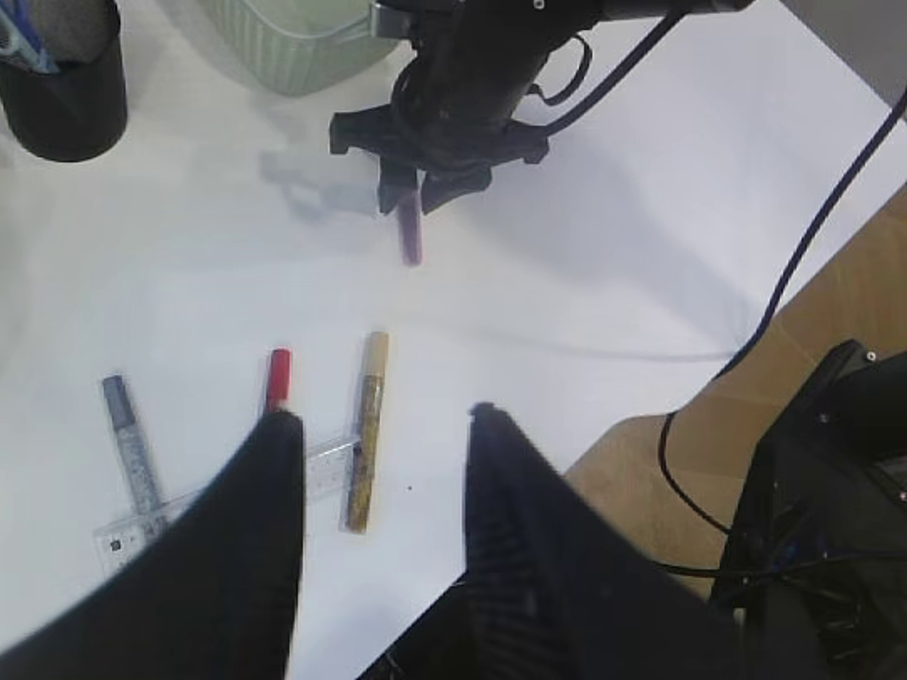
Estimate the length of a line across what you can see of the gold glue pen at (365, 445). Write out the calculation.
True size ≈ 13.0 cm
Edge pixels: (356, 531), (379, 332)
Size in pixels = sqrt((379 - 356)^2 + (531 - 332)^2) = 200 px
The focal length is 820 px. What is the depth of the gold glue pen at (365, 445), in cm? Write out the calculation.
Depth = focal length * true size / size in pixels = 820 * 13.0 / 200 = 53.3 cm
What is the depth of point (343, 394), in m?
0.548
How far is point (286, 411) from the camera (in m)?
0.536
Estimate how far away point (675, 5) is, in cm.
35.6
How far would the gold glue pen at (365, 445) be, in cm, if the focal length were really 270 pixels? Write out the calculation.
Depth = focal length * true size / size in pixels = 270 * 13.0 / 200 = 17.6 cm
